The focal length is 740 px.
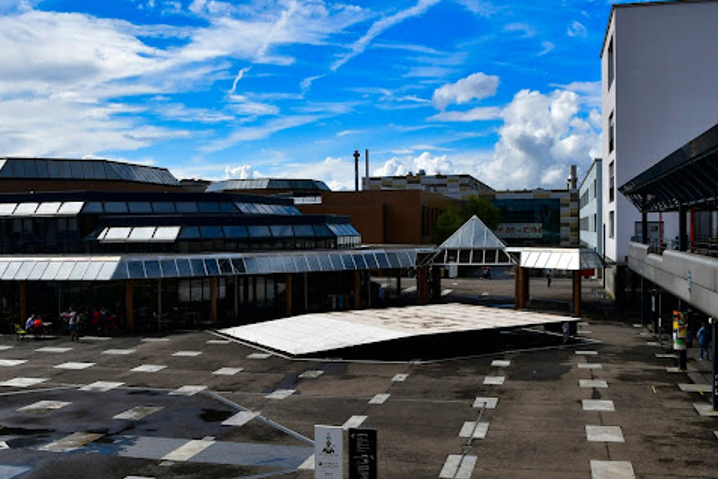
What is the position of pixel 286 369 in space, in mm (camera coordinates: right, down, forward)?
(-3187, 5747, 32432)

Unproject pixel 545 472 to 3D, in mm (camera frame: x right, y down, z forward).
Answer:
(4645, 5791, 18299)

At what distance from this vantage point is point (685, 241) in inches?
1407

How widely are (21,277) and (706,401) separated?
38.9 metres

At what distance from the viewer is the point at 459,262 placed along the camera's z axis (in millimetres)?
53946

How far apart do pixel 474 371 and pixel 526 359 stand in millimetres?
4215

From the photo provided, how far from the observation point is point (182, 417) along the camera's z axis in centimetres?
2425

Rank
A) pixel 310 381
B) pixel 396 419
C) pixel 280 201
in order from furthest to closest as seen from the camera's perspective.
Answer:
pixel 280 201
pixel 310 381
pixel 396 419

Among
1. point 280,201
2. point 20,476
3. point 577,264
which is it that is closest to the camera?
point 20,476

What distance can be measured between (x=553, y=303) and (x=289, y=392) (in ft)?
120

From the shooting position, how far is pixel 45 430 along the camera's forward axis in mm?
22925

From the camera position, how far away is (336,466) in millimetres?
13503

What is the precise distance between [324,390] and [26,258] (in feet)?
93.5

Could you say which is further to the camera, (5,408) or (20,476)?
(5,408)

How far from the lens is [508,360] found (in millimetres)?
34433

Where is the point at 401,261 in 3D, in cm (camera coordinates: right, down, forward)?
(317, 165, 5540)

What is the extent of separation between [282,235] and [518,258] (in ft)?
57.3

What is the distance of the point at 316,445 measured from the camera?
13607 mm

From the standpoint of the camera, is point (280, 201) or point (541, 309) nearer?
point (541, 309)

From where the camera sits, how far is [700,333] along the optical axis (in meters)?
34.0

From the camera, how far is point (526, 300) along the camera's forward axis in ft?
174

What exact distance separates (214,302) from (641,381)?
87.3ft

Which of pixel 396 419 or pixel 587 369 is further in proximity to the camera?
pixel 587 369
